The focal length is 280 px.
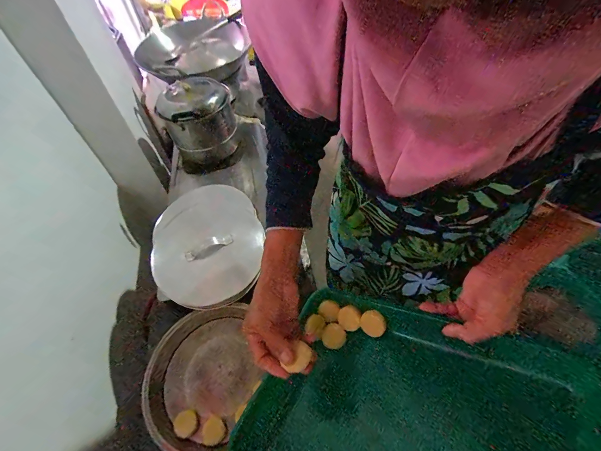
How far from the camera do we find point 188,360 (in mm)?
563

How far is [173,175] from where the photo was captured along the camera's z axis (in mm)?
941

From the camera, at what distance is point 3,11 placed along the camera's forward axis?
0.457 meters

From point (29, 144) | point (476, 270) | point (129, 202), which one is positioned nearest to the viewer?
point (476, 270)

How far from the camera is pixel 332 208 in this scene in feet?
2.076

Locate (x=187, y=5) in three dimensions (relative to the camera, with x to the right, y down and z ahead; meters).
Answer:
(-0.781, -1.518, 1.931)

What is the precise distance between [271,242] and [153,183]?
0.970m

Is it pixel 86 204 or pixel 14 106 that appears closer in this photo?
pixel 14 106

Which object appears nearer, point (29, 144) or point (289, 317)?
point (289, 317)

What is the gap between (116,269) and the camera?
113.5 cm

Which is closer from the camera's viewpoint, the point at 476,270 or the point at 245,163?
the point at 476,270

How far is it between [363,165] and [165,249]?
1.651 ft

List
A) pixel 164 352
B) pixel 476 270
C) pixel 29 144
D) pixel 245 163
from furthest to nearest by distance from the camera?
pixel 245 163
pixel 29 144
pixel 164 352
pixel 476 270

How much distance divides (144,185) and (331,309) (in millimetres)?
990

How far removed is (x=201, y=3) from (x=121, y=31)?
1.862ft

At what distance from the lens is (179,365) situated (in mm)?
554

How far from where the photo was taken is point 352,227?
0.577m

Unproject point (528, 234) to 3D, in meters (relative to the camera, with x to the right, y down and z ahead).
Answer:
(0.278, 0.011, 0.340)

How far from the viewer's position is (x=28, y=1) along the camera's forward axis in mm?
520

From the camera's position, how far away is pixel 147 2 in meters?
1.842

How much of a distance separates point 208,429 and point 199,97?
0.819 m

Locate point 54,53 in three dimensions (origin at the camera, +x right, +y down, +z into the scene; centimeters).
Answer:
(-54.5, -38.1, 61.9)

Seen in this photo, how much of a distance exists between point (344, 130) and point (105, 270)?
3.840 ft
